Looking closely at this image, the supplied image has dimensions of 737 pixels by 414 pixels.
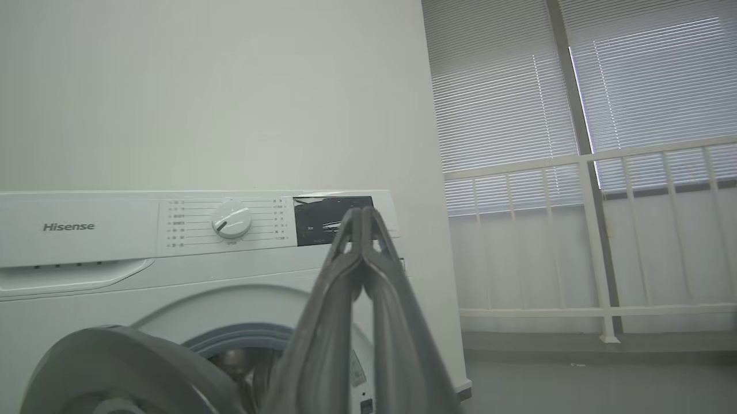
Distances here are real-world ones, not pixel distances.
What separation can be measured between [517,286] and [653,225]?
76.9 centimetres

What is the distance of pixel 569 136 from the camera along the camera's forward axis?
1.559m

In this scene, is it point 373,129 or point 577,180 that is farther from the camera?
point 577,180

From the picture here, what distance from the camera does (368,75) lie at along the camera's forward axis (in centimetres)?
116.3

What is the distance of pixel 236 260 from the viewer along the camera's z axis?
1.406 feet

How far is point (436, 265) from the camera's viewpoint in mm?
1287

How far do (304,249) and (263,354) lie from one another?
0.167m

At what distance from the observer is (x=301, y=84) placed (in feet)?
3.288

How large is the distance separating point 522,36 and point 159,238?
2.002 m

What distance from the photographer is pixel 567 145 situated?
1564mm

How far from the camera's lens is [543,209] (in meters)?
1.643

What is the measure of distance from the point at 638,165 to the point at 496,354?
50.22 inches

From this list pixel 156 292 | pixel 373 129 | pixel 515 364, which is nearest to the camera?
pixel 156 292

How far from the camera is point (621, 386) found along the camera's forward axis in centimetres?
115.3

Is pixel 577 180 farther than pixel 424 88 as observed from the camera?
Yes

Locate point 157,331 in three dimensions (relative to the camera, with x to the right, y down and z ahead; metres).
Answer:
(-0.287, 0.182, 0.378)

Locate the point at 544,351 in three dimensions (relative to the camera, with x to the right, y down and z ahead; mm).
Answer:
(991, 849, 1530)

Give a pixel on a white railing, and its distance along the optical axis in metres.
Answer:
(592, 241), 1.533 metres
